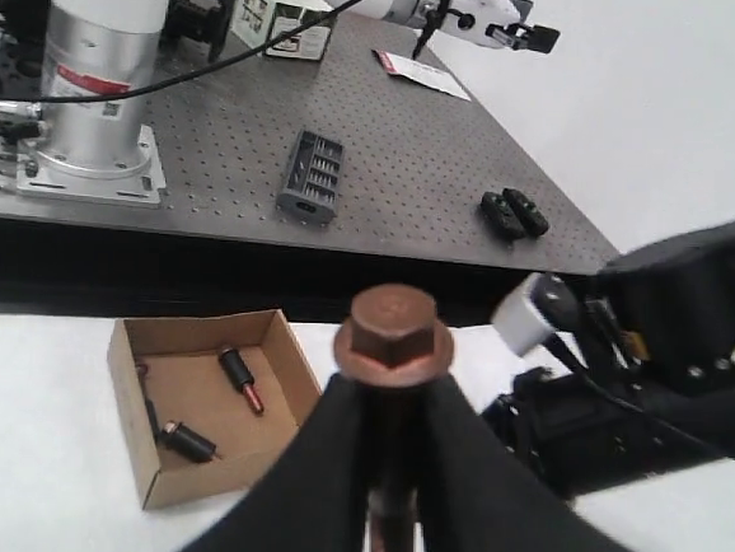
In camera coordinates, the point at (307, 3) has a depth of 1.049 m.
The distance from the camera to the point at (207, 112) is 0.822 m.
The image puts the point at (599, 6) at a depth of 1.048 m.
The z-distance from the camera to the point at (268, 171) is 0.772 m.
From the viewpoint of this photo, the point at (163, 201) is 0.644 m away.
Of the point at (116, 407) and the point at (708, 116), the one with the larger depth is the point at (708, 116).
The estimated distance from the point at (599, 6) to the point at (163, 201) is 0.820 m.
